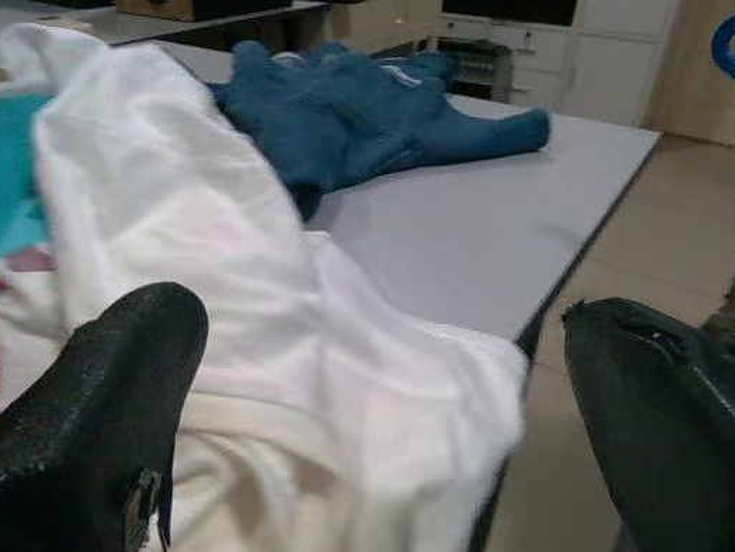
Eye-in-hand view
### Pick the nearer of point 632,432 and point 491,435.
A: point 491,435
B: point 632,432
B

### How much more remote from the camera is point 43,214 than point 458,504?
A: 4.8 cm
B: 2.9 cm
A

### If you stretched a string from point 43,214 straight to point 632,432, how long would it be?
A: 10.6 cm
B: 22.4 cm
B

### hey which is further back, point 655,338 or point 553,173
A: point 553,173
B: point 655,338
A

